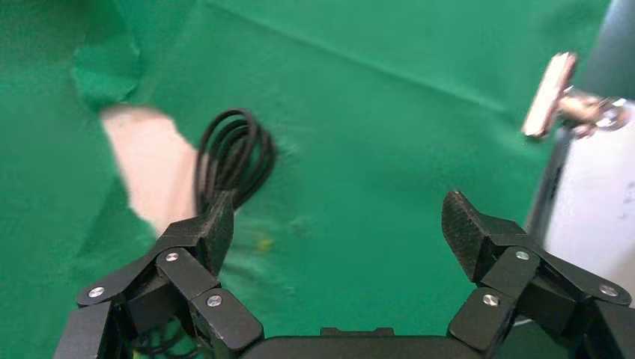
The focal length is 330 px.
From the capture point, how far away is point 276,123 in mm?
294

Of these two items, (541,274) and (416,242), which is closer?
(541,274)

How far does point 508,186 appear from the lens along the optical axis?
284 millimetres

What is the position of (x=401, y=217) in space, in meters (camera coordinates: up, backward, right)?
(-0.029, -0.282, 0.072)

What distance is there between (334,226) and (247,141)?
106mm

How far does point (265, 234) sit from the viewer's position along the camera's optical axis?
0.28 metres

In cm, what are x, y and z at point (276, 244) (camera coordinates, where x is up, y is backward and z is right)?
(-5.3, -28.2, -3.6)

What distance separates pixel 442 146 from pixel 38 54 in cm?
39.2

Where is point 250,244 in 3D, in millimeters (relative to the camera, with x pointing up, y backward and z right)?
(-53, -282, -59)

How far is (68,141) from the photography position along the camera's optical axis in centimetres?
29.8

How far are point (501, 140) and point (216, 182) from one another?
0.835 ft

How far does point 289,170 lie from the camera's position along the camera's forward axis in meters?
0.29

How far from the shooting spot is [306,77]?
0.974ft

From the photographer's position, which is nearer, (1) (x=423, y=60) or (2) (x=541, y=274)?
(2) (x=541, y=274)

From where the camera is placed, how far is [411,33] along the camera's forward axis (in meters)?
0.30

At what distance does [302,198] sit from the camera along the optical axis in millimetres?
286

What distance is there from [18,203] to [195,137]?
0.17 m

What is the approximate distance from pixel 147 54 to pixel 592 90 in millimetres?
414

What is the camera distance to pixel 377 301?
275 millimetres

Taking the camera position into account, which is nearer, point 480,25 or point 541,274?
point 541,274

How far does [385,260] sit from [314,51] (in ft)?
0.65
